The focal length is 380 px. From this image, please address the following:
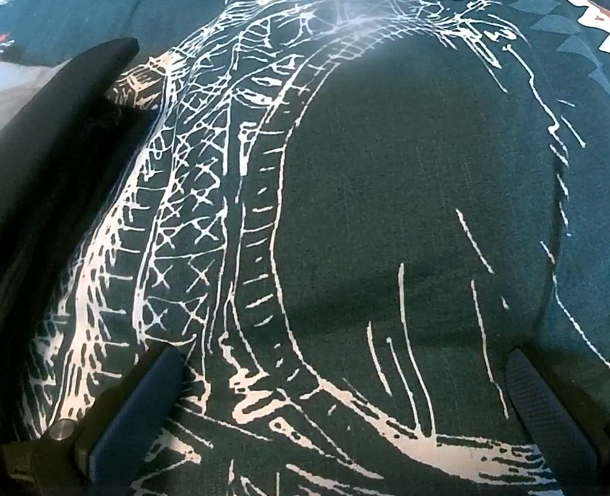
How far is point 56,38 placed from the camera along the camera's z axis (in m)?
0.26

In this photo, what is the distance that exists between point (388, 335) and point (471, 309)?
0.02 metres

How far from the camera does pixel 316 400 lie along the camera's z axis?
0.279 feet

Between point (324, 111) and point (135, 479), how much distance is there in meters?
0.13

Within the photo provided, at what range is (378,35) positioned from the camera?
6.03 inches

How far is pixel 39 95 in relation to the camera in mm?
133

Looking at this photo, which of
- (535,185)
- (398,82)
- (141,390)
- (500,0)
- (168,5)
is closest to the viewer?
(141,390)

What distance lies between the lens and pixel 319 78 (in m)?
0.14

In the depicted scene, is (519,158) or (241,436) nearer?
(241,436)

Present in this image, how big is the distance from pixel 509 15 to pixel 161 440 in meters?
0.25

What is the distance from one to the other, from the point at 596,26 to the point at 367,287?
251 millimetres

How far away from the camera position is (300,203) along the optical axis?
11.6cm

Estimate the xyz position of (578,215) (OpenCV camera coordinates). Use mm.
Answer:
(85, -10, 98)

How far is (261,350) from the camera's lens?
95 millimetres

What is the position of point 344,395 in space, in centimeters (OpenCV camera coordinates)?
(0.9, 3.5, 8.5)

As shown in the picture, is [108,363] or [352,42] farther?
[352,42]

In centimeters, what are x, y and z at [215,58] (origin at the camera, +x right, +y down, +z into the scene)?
(-4.6, -9.2, 16.9)

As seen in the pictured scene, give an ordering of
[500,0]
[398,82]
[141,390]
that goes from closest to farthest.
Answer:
[141,390]
[398,82]
[500,0]

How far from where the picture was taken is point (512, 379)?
0.260 ft

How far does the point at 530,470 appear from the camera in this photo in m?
0.07

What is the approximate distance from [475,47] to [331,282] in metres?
0.13

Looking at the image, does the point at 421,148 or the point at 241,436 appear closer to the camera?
the point at 241,436

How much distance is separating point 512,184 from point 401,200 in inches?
1.46
